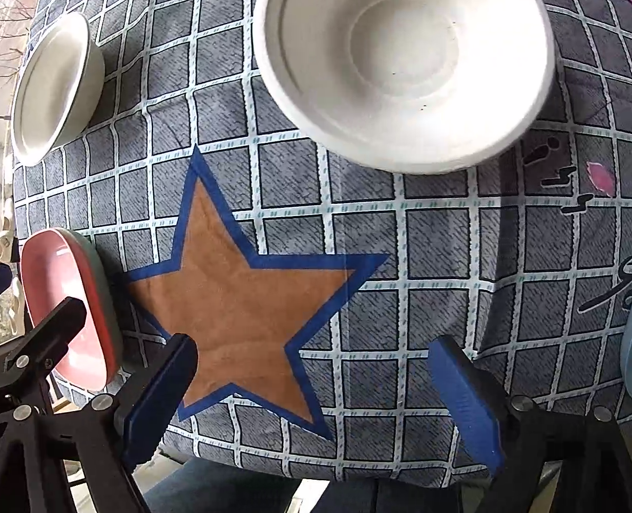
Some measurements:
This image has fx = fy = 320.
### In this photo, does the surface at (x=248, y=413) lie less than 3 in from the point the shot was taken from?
Nope.

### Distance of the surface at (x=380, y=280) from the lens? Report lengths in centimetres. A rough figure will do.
16 cm.

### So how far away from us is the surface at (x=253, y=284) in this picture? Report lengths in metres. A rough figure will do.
0.17 m.

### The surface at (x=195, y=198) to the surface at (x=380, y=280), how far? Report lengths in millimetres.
114 mm.

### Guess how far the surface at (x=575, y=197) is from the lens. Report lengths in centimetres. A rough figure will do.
13 cm.

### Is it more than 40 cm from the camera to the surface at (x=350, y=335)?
Nope.

